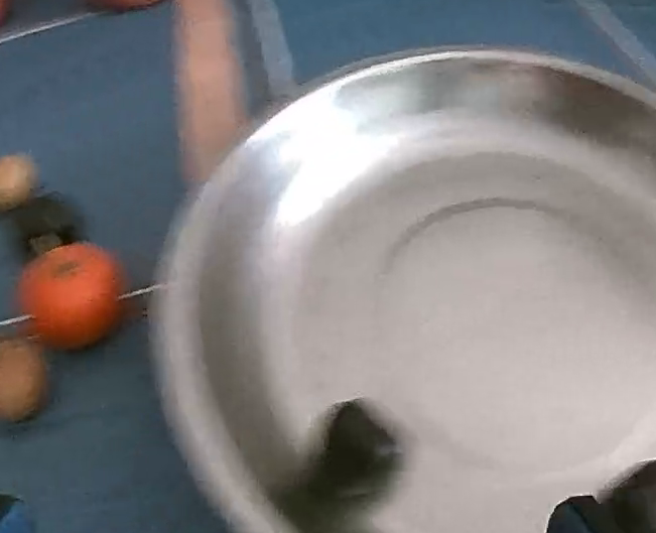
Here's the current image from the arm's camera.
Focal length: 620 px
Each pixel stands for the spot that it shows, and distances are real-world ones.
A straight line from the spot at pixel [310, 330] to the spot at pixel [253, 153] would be 6.7 centimeters long.
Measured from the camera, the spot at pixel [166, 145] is 25.6 centimeters away.
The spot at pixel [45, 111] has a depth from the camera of 28.1 centimeters.
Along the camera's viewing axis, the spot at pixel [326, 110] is 23.3 centimeters out.
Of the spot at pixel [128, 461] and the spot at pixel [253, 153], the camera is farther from the spot at pixel [253, 153].
